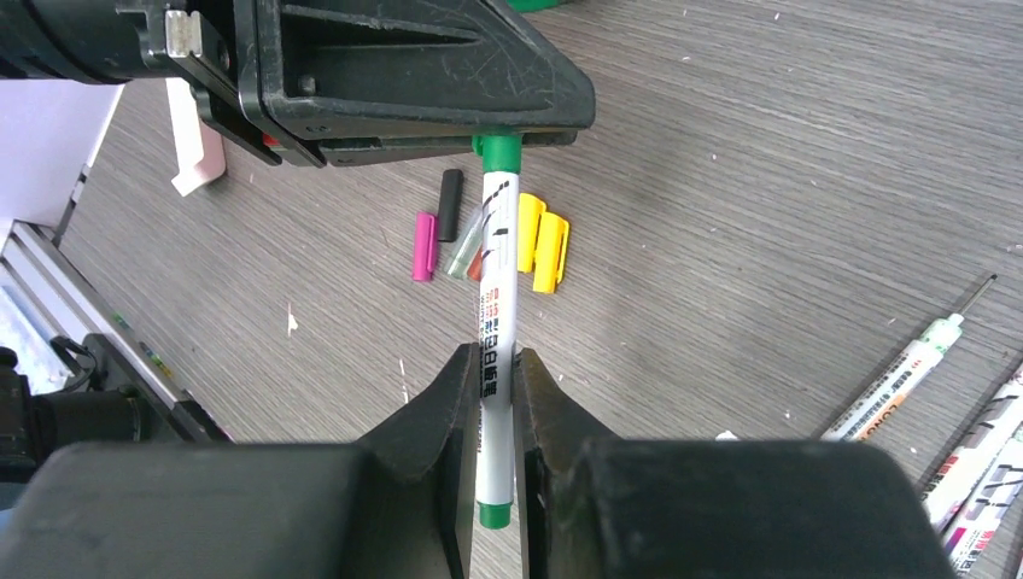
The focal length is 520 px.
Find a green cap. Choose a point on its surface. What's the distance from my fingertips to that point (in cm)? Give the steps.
Where the fingertips would meet: at (494, 359), depth ≈ 14.9 cm
Green cap: at (498, 147), depth ≈ 14.3 cm
Forward = object depth - fingertip depth = 14.3 - 14.9 = -0.6 cm
Right of the fingertips ≈ 0.1 cm
Down from the fingertips ≈ -5.9 cm
Distance = sqrt(forward^2 + right^2 + down^2) = sqrt((-0.6)^2 + 0.1^2 + (-5.9)^2) = 5.9 cm
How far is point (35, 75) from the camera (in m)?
0.136
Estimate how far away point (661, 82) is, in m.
0.262
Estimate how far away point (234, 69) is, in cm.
11.6
